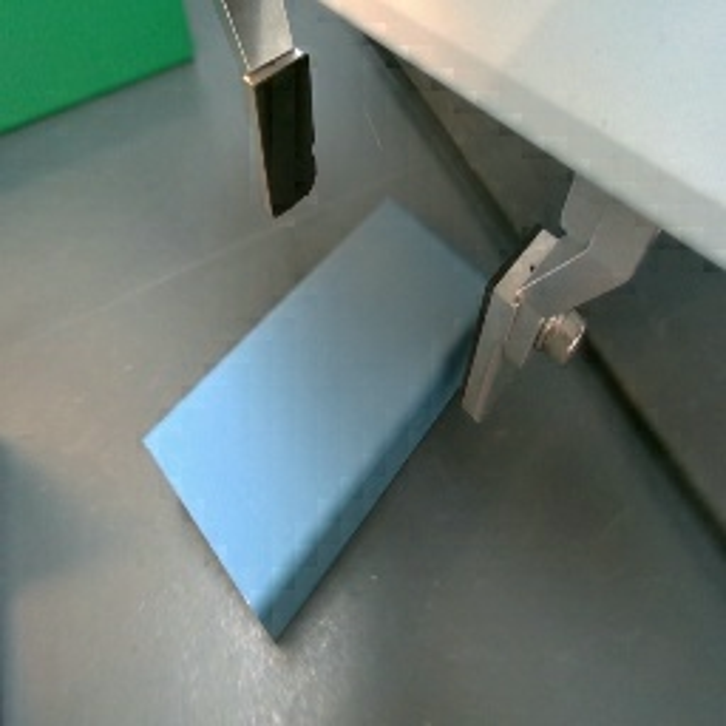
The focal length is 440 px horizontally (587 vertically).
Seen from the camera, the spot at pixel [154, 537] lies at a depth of 13.9 cm.
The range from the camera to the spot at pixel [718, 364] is 13.7 cm.
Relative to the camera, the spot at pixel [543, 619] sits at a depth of 13.1 cm.
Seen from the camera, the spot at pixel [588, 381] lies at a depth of 16.5 cm.
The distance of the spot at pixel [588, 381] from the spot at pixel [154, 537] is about 15.7 cm.
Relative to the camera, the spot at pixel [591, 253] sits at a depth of 9.2 cm.
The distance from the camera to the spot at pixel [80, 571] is 13.4 cm.
